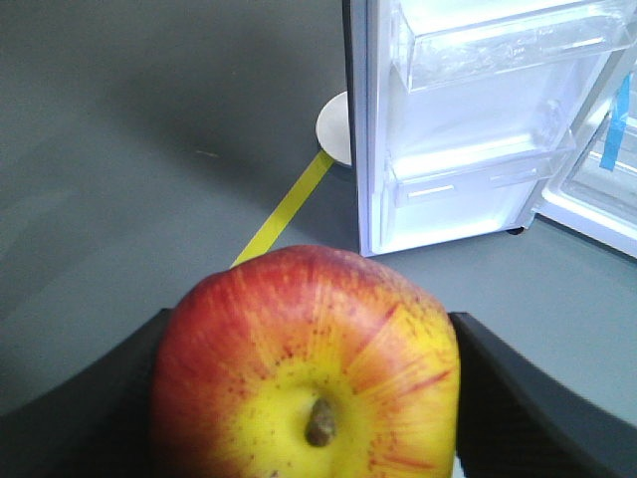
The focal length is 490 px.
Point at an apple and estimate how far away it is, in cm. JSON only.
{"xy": [306, 363], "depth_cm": 9.4}
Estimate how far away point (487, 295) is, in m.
1.13
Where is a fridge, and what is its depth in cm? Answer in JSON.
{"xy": [492, 110], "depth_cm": 74.7}
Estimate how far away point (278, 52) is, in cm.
158.5
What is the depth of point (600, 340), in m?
1.05
